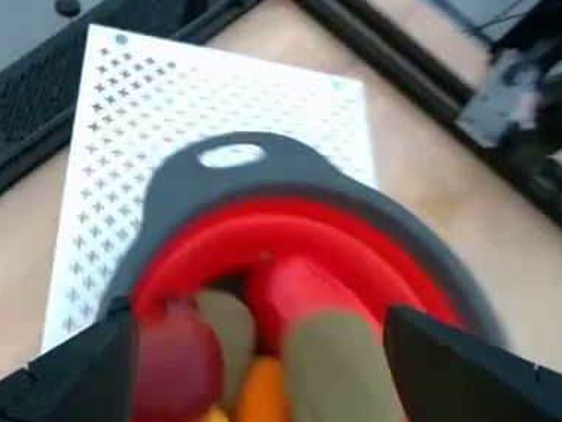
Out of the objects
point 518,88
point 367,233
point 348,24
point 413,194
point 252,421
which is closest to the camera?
point 252,421

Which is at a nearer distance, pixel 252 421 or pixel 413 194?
pixel 252 421

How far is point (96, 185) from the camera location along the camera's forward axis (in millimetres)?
284

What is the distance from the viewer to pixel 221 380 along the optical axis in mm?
198

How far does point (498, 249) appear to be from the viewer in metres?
0.586

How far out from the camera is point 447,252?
26.1 cm

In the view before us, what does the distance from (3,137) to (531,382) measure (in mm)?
774

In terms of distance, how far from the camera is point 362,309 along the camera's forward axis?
258 mm

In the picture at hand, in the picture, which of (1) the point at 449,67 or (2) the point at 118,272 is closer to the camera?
(2) the point at 118,272

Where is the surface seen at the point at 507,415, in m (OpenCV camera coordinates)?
(0.032, 0.029, 0.071)

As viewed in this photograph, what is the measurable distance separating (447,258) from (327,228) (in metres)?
0.063

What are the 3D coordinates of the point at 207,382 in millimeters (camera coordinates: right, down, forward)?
(-29, 69, 188)

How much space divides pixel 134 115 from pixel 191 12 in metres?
0.340

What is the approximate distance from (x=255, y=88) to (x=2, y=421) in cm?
33.4

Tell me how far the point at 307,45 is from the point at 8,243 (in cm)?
41.8

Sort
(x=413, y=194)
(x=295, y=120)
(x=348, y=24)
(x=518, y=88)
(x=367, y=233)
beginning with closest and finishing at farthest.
(x=367, y=233), (x=295, y=120), (x=413, y=194), (x=348, y=24), (x=518, y=88)

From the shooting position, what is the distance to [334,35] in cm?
63.5

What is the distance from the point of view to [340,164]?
367 millimetres

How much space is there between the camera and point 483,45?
2.484 ft

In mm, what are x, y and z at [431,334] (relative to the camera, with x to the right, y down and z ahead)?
(27, 23, 91)

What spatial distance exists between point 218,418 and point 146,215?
9.4 cm

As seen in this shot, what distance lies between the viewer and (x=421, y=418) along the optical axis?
93mm

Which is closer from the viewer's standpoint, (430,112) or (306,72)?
(306,72)
